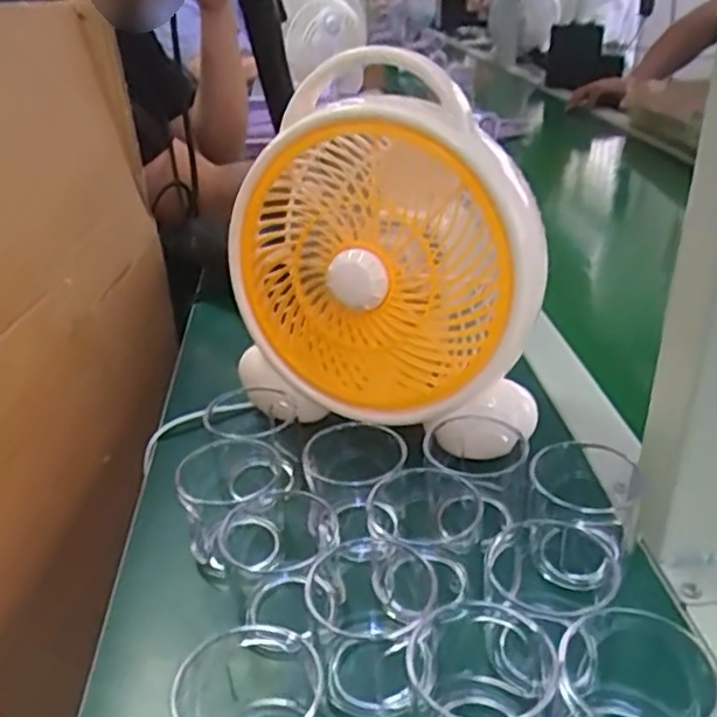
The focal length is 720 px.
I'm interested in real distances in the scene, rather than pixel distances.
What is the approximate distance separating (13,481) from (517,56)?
211.4 centimetres

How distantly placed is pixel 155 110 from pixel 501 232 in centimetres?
60.2

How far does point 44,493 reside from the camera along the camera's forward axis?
709 millimetres

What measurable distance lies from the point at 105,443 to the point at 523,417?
0.44 meters

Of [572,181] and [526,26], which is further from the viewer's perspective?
[526,26]

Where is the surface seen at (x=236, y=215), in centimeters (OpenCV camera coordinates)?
(-8.3, -9.8, 49.2)

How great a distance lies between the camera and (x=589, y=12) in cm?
258.7

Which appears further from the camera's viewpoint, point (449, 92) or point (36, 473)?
point (36, 473)

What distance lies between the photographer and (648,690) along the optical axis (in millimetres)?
325

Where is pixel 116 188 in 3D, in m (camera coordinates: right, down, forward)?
(-0.231, -0.162, 0.686)

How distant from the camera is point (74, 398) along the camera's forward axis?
0.73 m

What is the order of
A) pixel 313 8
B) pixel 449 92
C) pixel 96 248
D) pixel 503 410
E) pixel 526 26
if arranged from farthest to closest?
1. pixel 526 26
2. pixel 313 8
3. pixel 96 248
4. pixel 503 410
5. pixel 449 92

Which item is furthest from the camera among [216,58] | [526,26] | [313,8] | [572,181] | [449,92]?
[526,26]

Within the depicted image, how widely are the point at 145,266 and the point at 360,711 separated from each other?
506 millimetres

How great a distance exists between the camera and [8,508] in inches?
27.65

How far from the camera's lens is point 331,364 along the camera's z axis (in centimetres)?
50.1

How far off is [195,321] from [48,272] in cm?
15.1

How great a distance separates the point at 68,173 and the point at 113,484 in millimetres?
303

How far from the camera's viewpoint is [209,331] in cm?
72.8

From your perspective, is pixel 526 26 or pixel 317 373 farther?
pixel 526 26

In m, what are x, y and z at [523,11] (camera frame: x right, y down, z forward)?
(0.563, -1.184, 2.452)

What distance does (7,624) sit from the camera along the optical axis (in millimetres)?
657

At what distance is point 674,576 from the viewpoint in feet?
1.25
